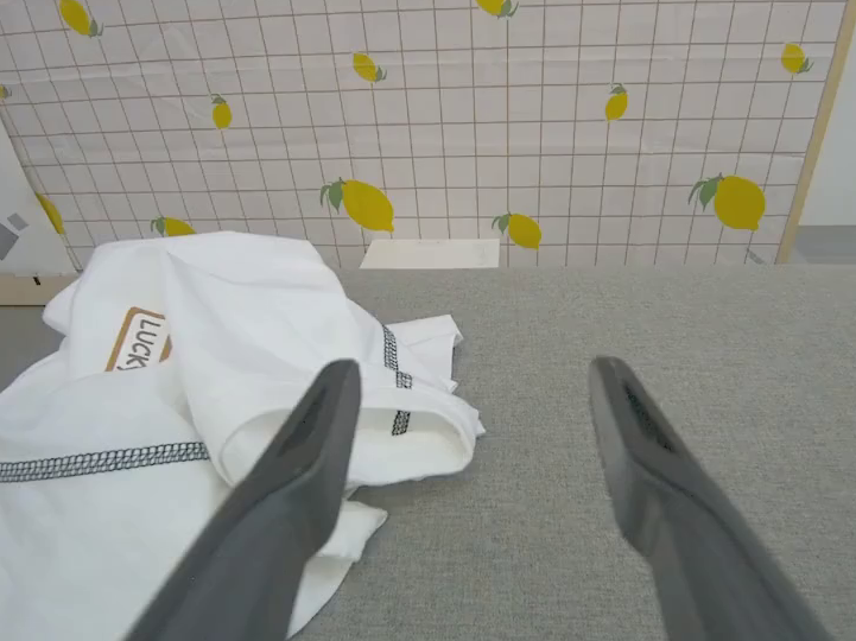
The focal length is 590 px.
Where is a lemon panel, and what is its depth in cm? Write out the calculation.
Pixel: (526, 108)
Edge pixels: (0, 99), (831, 99)
Size in the image = 831 - 0 = 831 px
Physical size ≈ 124.3 cm
Distance = focal length * physical size / size in the image = 590 * 124.3 / 831 = 88.3 cm
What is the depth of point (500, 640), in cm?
21.7
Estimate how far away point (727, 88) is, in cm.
80.4
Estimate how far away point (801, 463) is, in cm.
26.8
